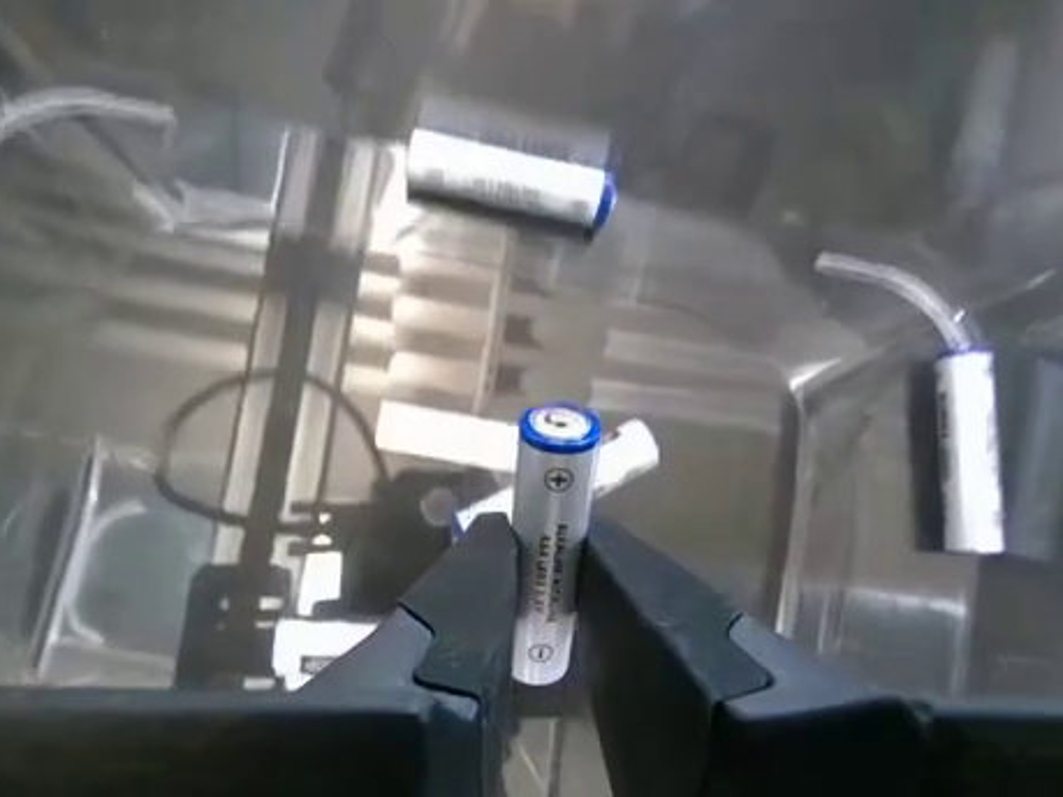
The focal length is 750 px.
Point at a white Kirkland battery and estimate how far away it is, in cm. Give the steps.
Location: (966, 369)
Edges: (964, 354), (974, 553)
Span in pixels = √((974 - 964)² + (553 - 354)²) = 199 px
True span ≈ 4.5 cm
Depth = focal length · true span / span in pixels = 750 · 4.5 / 199 = 17.0 cm
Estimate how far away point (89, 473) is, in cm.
15.3
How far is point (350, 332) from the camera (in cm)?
16.1
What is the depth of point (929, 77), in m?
0.185
